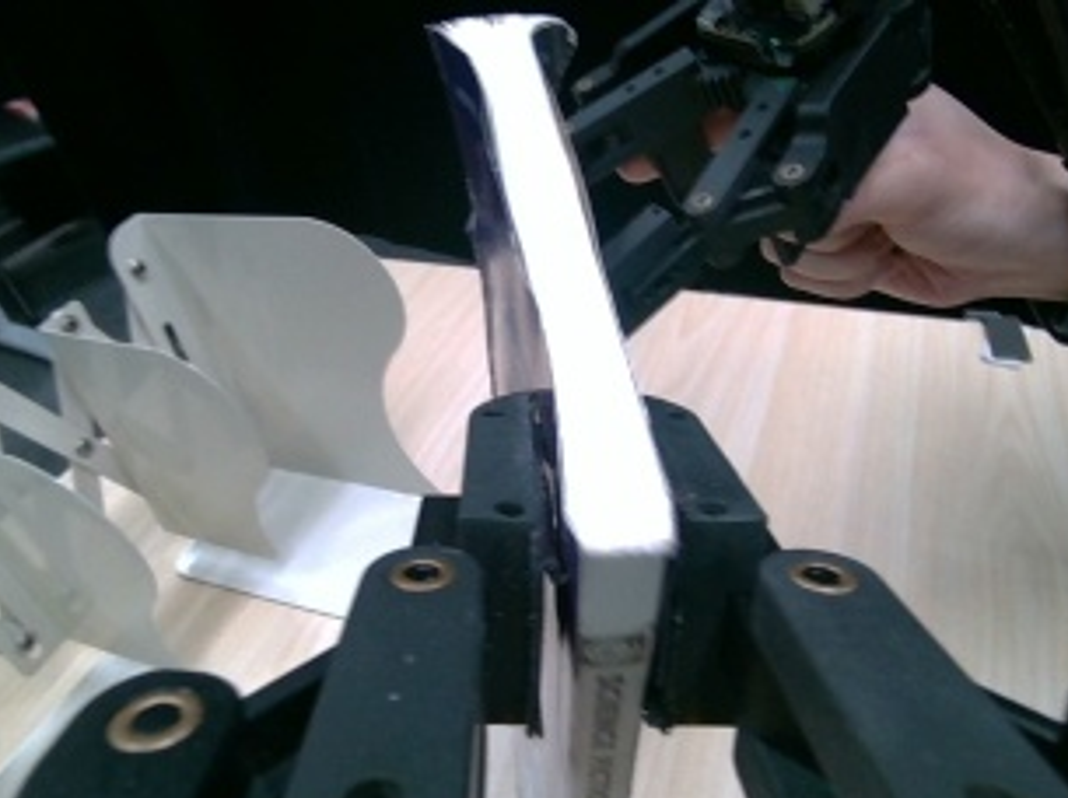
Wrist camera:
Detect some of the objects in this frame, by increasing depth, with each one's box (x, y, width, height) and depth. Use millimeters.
white metal bookend: [42, 304, 378, 312]; 344 mm
white metal bookend: [109, 214, 322, 280]; 373 mm

